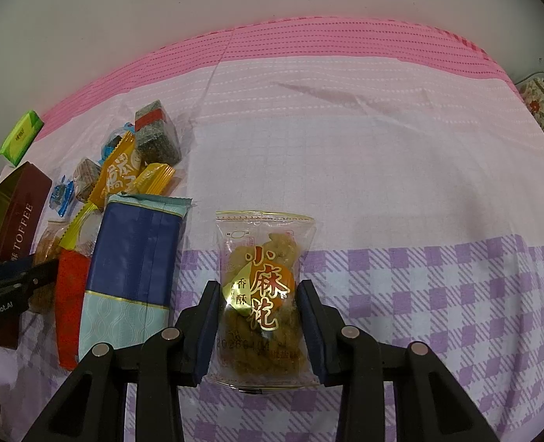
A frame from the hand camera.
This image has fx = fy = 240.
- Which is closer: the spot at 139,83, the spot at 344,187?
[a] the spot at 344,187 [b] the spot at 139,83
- [a] the spot at 344,187
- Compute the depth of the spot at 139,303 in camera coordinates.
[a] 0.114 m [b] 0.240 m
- [a] 0.114 m
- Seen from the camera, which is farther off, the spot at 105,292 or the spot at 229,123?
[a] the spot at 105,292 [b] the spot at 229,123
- [b] the spot at 229,123
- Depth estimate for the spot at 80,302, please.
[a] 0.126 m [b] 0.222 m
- [a] 0.126 m
